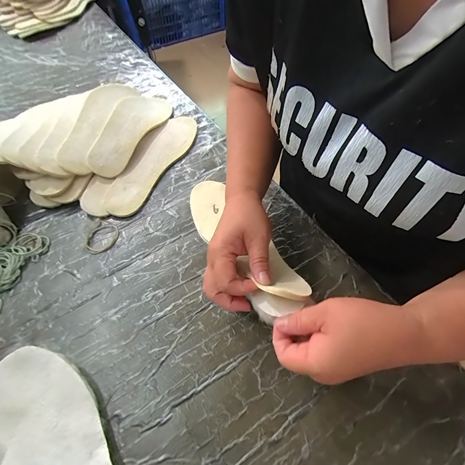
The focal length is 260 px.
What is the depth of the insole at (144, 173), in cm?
50.9
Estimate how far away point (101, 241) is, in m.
0.419
